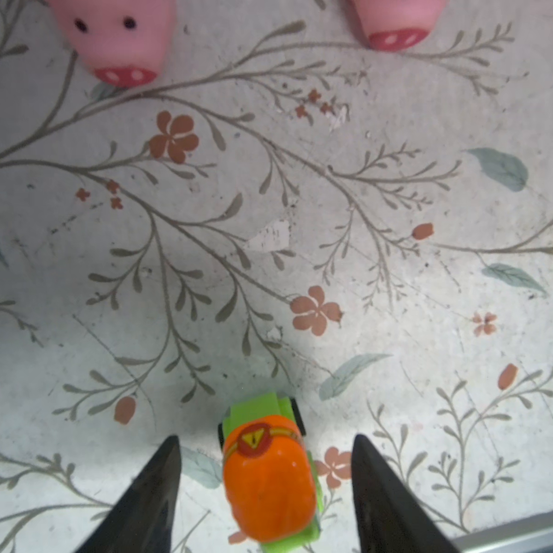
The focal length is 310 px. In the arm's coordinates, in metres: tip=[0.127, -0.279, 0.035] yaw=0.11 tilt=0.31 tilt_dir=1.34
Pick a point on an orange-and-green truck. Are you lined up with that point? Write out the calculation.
Orange-and-green truck: pixel (270, 483)
Spot straight below the gripper: (262, 456)
Error right in the picture: about 0.002 m
Error up in the picture: about -0.001 m
Picture right, in the arm's axes = (cos(yaw), sin(yaw)) = (cos(0.11), sin(0.11)) = (0.994, 0.110)
Picture up, in the arm's axes = (-sin(yaw), cos(yaw)) = (-0.110, 0.994)
Move = error right * picture right + error up * picture up = 0.002 * (0.994, 0.110) + (-0.001) * (-0.110, 0.994) = (0.002, -0.001) m
Goal = tip + move = (0.127, -0.279) + (0.002, -0.001) = (0.129, -0.280) m
Length of the move = sqrt(0.002^2 + (-0.001)^2) = 0.002 m
Lined up (within 0.02 m)? 0.002 < 0.02, so yes
